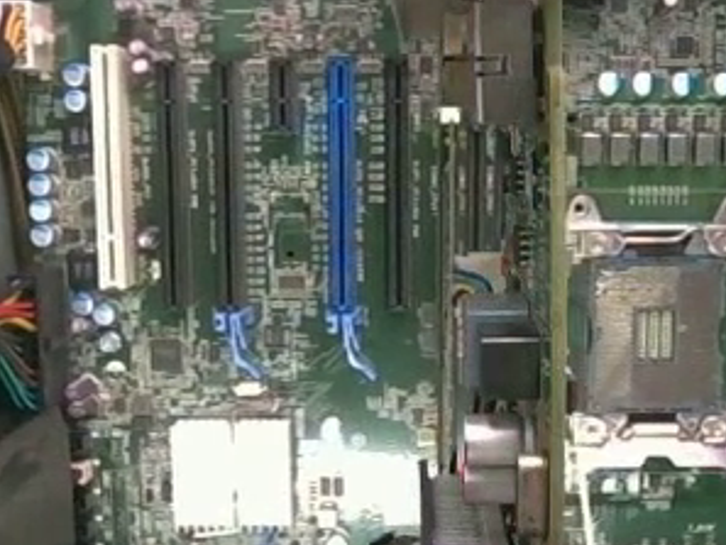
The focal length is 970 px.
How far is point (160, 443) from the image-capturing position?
14.46 inches

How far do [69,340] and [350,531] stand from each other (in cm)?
12.7

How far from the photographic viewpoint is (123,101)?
1.135 ft

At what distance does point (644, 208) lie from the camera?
34.7cm

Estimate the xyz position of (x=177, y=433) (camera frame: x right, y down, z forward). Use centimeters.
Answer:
(-6.8, 6.0, 36.0)

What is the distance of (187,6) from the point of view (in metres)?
0.349

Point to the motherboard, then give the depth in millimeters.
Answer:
(257, 492), 362 millimeters

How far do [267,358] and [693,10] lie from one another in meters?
0.200

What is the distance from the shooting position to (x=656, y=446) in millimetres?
350

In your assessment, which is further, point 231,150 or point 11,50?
point 231,150

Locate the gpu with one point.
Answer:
(553, 419)

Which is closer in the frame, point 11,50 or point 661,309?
point 11,50

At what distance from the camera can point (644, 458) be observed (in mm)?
346

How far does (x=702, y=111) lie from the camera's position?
13.46 inches

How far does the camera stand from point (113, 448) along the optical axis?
1.210 feet

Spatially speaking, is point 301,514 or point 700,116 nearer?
point 700,116

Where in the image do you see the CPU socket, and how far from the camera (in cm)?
(651, 328), 35.1 cm

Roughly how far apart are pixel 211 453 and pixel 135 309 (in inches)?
2.38

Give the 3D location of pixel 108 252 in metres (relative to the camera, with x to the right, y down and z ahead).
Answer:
(-0.090, -0.007, 0.348)

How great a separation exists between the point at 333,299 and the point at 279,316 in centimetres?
2.3
